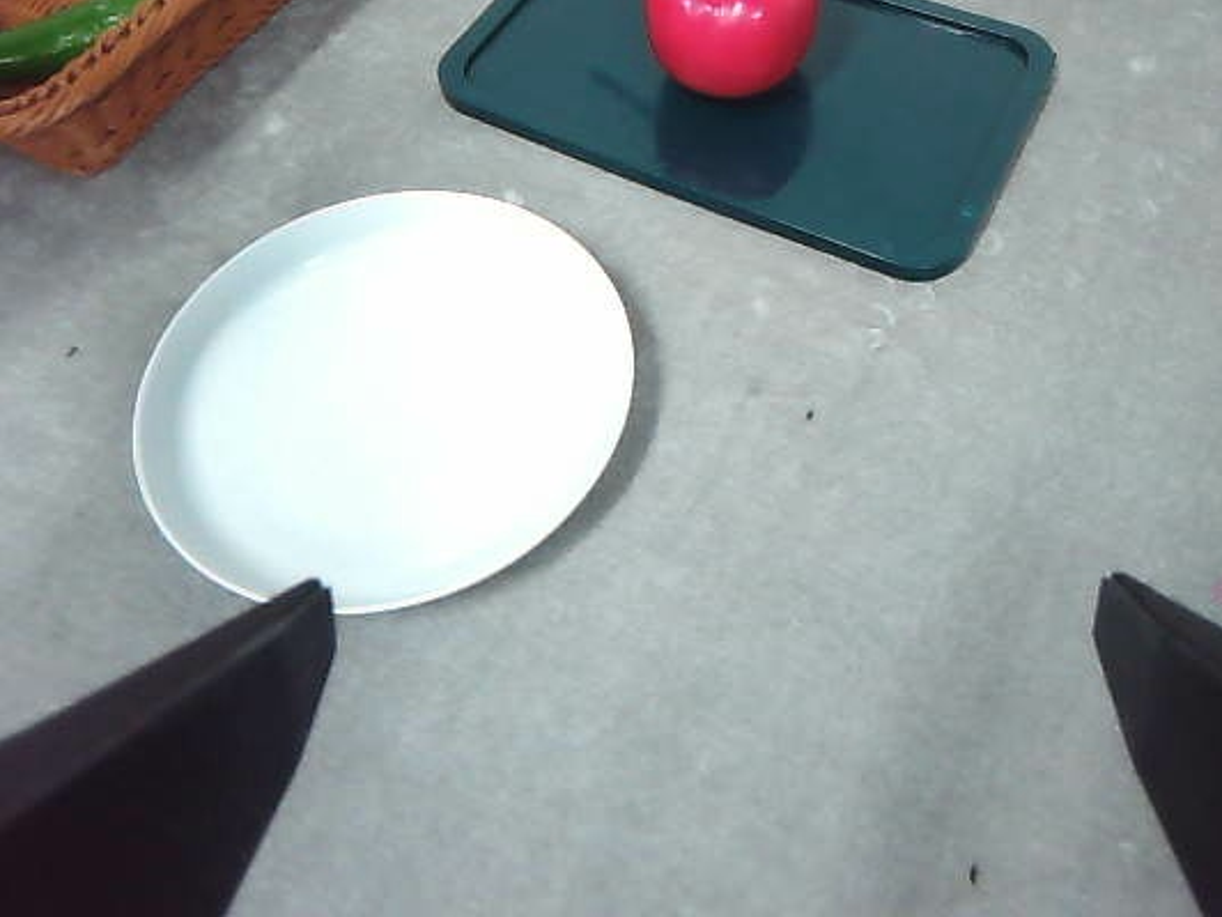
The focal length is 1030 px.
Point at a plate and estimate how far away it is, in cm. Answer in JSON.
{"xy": [384, 401], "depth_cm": 40.2}
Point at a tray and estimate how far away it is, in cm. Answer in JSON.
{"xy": [926, 139], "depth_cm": 47.4}
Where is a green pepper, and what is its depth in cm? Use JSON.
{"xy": [67, 31], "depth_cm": 46.5}
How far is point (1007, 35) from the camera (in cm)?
50.4
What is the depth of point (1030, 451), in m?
0.393
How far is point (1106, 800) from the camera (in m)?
0.327
